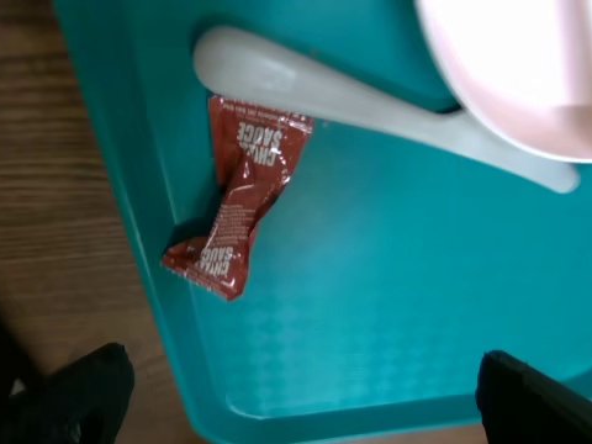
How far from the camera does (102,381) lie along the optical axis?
0.08m

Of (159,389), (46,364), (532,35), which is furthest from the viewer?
(159,389)

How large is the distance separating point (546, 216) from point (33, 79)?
228 millimetres

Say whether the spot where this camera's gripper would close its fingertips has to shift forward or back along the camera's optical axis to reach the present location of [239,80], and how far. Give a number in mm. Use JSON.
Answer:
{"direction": "forward", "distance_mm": 40}

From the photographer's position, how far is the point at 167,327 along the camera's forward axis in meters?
0.19

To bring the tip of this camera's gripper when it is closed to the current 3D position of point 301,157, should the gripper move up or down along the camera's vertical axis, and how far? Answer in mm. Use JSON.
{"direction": "up", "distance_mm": 60}

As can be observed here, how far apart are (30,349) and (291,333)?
0.461ft

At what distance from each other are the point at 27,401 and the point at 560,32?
0.18 m

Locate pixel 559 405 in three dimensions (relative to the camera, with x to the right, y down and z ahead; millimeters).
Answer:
(45, 31, 66)

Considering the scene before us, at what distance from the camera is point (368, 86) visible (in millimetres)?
145

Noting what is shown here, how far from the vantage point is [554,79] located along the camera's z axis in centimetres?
14.3

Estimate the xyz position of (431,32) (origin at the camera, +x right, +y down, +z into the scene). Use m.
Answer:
(0.040, -0.056, 0.116)

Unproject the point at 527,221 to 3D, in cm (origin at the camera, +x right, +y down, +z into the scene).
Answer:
(11.6, 0.0, 19.6)

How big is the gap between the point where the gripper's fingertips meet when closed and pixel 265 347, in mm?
142

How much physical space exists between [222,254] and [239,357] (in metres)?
0.09

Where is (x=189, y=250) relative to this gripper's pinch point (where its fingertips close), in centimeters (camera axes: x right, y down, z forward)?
(-4.7, -2.2, 7.7)

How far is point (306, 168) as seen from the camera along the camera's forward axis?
16.7 cm

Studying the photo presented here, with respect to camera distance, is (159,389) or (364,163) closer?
(364,163)

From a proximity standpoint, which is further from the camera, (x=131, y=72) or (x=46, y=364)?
(x=46, y=364)

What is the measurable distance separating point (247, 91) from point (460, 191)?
4.21 inches

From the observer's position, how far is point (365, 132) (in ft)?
0.53

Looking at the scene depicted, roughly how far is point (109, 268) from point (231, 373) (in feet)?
0.33

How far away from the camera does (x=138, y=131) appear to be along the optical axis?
0.476ft

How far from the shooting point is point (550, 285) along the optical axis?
0.742 ft

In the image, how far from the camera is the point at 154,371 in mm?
238

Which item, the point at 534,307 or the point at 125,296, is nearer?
the point at 125,296

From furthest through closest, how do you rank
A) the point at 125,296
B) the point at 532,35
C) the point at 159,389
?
the point at 159,389, the point at 125,296, the point at 532,35
